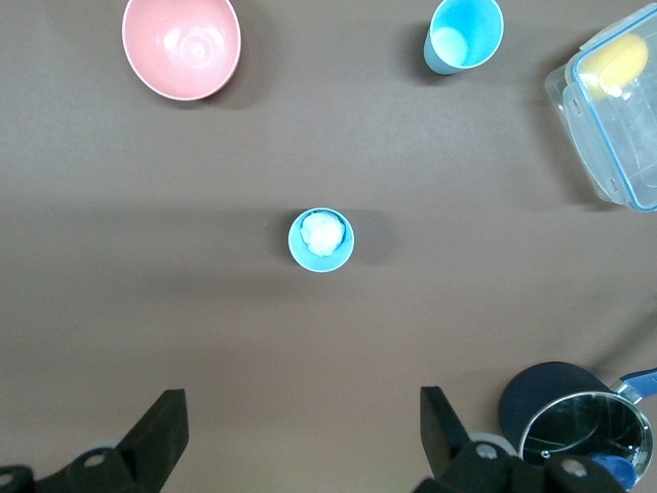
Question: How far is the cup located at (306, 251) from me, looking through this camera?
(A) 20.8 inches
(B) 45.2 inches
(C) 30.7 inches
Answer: (A)

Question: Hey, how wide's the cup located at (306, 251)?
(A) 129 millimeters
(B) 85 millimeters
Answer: (B)

